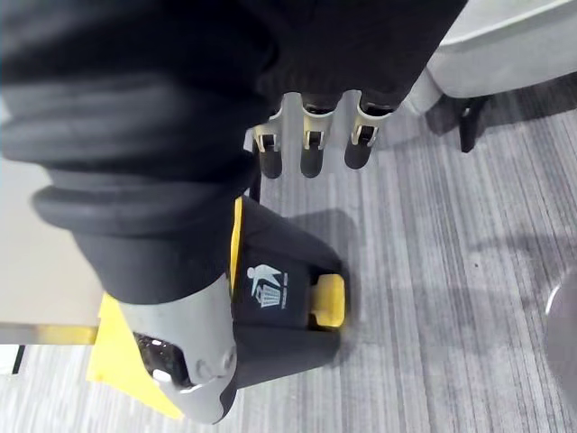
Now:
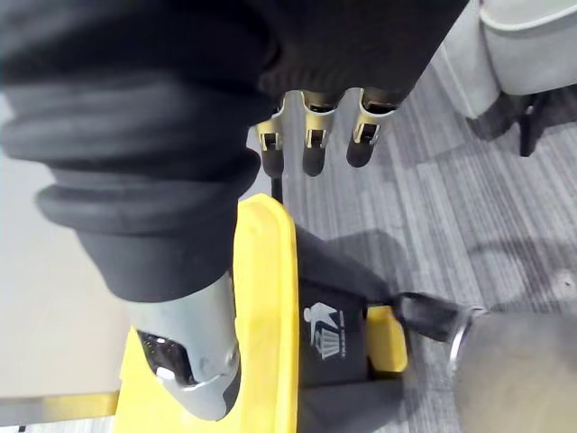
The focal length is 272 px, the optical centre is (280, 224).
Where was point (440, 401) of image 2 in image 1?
[366, 352]
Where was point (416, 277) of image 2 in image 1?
[362, 251]
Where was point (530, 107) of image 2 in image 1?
[467, 110]
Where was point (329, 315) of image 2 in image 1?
[273, 275]
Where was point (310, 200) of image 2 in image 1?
[285, 178]
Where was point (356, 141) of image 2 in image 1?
on the gripper
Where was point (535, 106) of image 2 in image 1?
[471, 109]
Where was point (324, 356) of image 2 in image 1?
[263, 305]
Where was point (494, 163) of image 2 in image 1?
[440, 156]
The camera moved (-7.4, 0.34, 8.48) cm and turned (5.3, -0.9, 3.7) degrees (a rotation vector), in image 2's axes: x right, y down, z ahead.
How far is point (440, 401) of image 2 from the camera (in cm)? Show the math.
In image 1: (366, 352)
Lens distortion: small
With the camera's turn undone = (366, 352) rotated by (-5.3, 0.9, -3.7) degrees = (384, 379)
Shift in x = 384 - 440 = -56 px
Pixels from centre = 384 - 280 = 104 px
Depth = (focal length × move right - pixels from centre × move ahead) / shift = (272 × (-7.4) - 104 × 8.48) / (-56) = (-2012.8 - 881.92) / (-56) = -2894.72 / (-56) = 51.7 cm
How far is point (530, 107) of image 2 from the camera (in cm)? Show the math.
In image 1: (467, 110)
Lens distortion: small
With the camera's turn undone = (467, 110) rotated by (-5.3, 0.9, -3.7) degrees = (460, 126)
Shift in x = 460 - 530 = -70 px
Pixels from centre = 460 - 280 = 180 px
Depth = (focal length × move right - pixels from centre × move ahead) / shift = (272 × (-7.4) - 180 × 8.48) / (-70) = (-2012.8 - 1526.4) / (-70) = -3539.2 / (-70) = 50.6 cm
